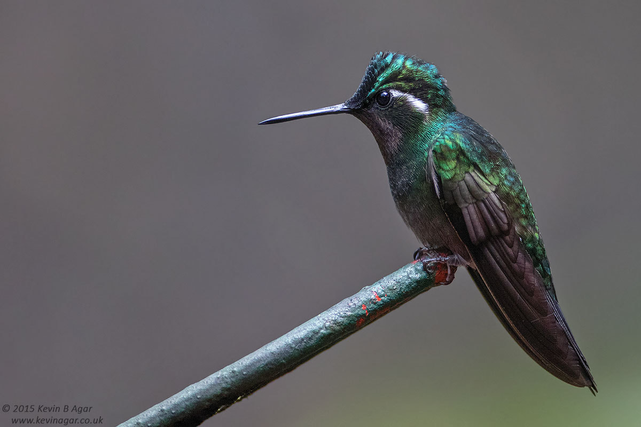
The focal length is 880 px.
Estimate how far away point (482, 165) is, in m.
0.191
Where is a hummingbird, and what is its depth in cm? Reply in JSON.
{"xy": [464, 203], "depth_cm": 18.8}
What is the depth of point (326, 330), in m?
0.156
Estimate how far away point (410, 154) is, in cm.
19.6
